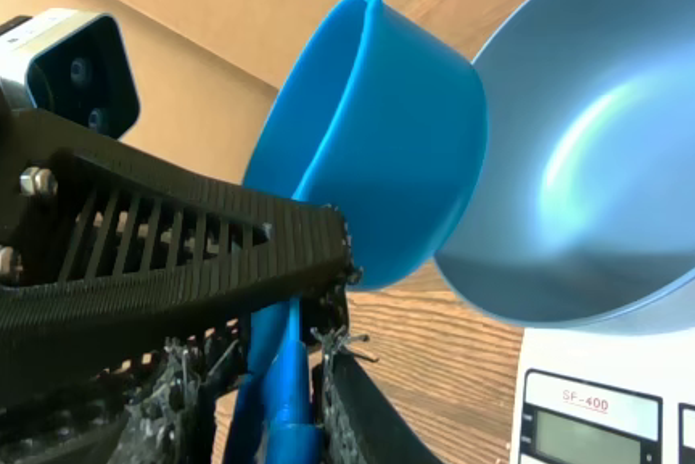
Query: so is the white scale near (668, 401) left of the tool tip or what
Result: No
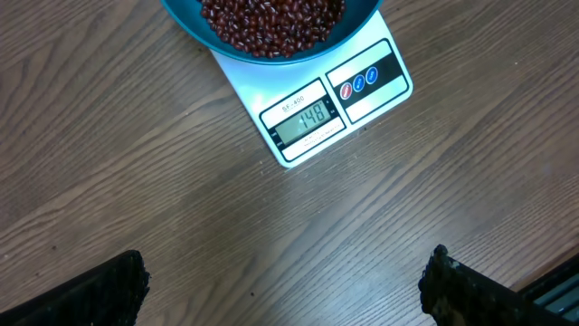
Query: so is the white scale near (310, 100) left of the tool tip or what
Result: No
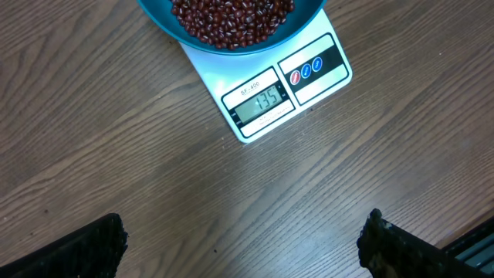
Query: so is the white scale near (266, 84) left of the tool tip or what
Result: No
